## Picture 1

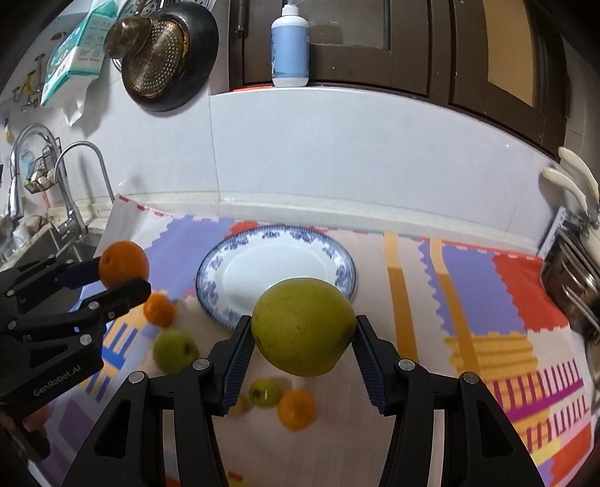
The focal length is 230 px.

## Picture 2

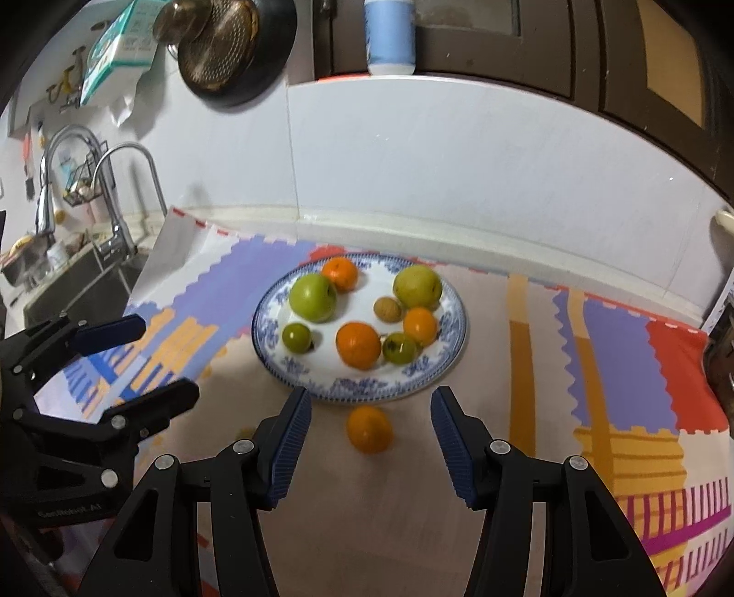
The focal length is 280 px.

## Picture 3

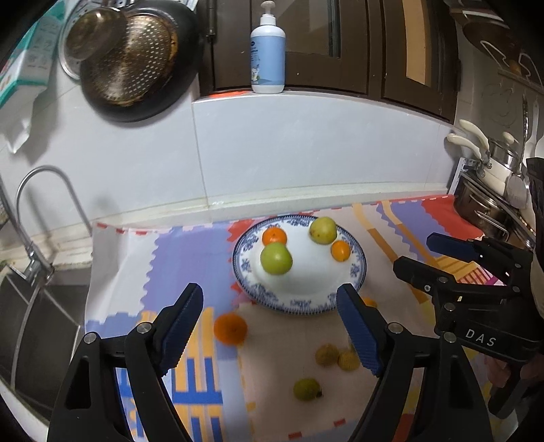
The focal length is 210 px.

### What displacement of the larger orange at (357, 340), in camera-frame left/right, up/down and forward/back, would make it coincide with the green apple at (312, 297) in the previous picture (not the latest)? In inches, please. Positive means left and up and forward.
(+1.8, +1.4, +1.6)

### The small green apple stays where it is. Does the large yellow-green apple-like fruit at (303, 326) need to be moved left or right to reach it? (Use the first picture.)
left

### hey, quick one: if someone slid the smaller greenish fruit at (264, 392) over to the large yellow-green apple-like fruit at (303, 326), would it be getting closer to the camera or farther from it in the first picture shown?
closer

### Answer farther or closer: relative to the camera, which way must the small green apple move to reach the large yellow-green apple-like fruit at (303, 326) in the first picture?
closer

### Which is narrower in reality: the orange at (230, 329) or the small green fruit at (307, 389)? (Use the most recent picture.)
small green fruit

